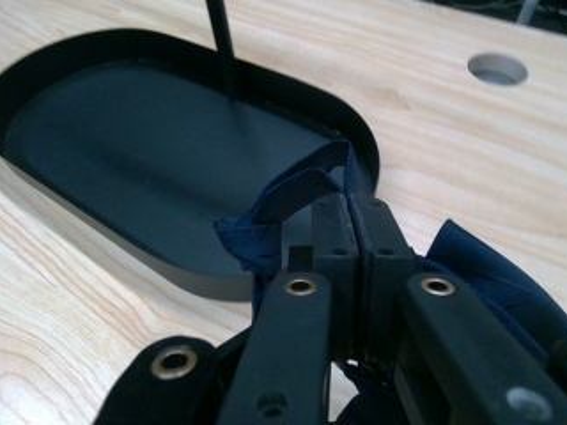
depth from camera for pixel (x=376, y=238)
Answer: 8.4 cm or so.
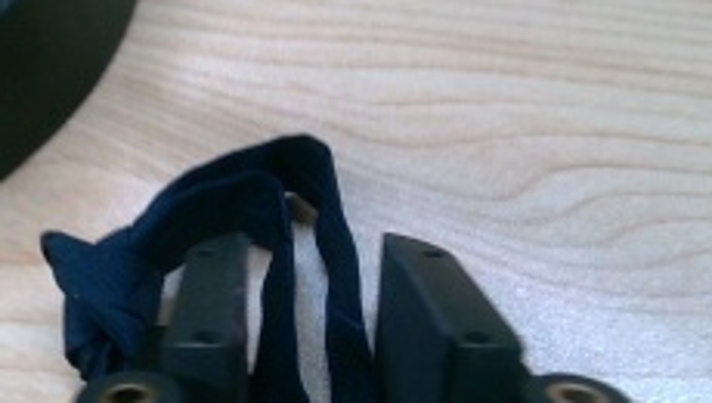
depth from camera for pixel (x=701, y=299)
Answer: 11.7 cm or so.
